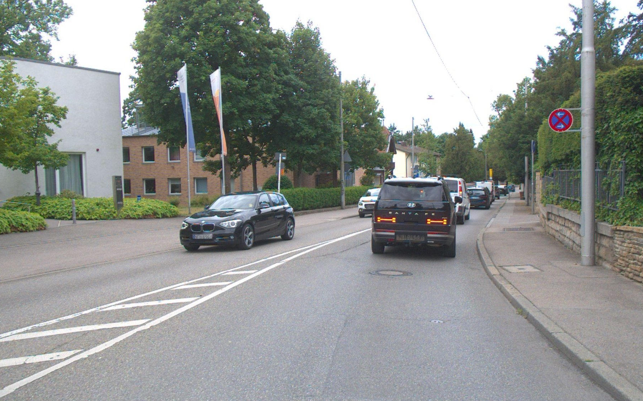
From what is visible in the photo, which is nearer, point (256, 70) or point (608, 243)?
point (608, 243)

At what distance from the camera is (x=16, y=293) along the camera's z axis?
9.11m

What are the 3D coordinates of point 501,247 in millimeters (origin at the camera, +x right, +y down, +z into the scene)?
(4322, 1070, 13803)

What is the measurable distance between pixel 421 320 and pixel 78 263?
842 centimetres

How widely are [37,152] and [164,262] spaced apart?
1461cm

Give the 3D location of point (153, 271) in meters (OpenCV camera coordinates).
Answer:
(-3.19, 1.28, 11.04)

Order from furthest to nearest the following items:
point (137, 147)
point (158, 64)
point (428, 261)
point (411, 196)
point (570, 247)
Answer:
point (137, 147) → point (158, 64) → point (411, 196) → point (570, 247) → point (428, 261)

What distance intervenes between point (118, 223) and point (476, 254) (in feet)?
49.8

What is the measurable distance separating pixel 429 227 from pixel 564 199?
16.7 feet

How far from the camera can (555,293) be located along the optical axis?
26.5 ft

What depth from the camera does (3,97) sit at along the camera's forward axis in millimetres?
18385

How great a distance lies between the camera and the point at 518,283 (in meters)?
8.97

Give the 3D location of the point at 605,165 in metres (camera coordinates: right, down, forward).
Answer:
(5.20, -0.62, 10.48)

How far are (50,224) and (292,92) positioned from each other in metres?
16.9

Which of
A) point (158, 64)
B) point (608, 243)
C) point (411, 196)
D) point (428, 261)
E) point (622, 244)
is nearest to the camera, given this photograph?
point (622, 244)

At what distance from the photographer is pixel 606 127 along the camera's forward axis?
33.9 ft

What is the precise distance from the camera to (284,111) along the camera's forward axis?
39169mm

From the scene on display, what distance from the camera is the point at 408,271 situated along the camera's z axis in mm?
11061

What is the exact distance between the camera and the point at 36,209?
965 inches

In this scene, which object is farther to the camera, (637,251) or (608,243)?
(608,243)

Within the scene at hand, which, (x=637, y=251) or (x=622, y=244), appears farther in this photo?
(x=622, y=244)

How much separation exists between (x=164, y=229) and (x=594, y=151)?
15832 mm

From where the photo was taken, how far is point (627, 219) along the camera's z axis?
929 cm
